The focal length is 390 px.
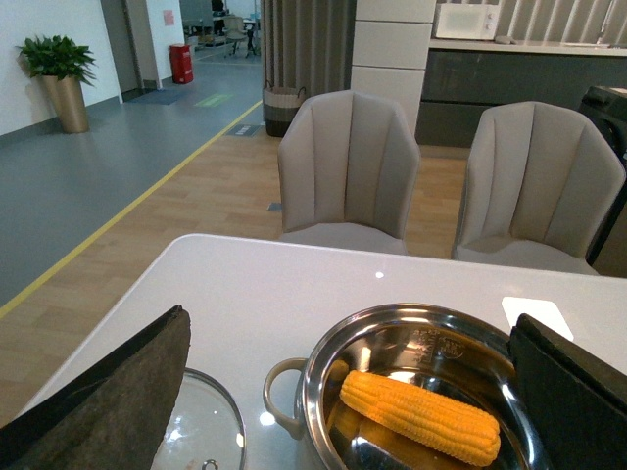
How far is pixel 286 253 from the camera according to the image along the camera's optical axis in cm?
79.9

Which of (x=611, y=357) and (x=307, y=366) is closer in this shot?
(x=307, y=366)

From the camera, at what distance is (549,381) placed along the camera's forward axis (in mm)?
85

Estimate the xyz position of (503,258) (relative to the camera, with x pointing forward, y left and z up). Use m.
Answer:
(1.327, -0.648, -0.057)

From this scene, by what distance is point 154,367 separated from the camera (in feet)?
0.263

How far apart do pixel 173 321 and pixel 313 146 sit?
4.354ft

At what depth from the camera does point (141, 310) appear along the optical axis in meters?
0.641

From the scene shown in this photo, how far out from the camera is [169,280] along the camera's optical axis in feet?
2.344

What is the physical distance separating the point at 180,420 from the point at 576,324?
62.2cm

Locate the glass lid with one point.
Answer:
(201, 431)

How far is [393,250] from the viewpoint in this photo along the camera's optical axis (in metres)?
1.341

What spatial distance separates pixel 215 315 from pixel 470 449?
0.417m

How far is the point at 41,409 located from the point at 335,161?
54.22 inches

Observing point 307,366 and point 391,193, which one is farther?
point 391,193

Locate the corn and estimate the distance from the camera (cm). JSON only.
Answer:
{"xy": [420, 416], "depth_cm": 39.0}

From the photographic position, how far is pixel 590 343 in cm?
60.3

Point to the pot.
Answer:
(295, 397)

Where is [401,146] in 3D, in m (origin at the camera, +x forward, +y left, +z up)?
(1.266, -0.286, 0.307)

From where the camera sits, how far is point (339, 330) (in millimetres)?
408

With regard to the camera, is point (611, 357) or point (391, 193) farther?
point (391, 193)
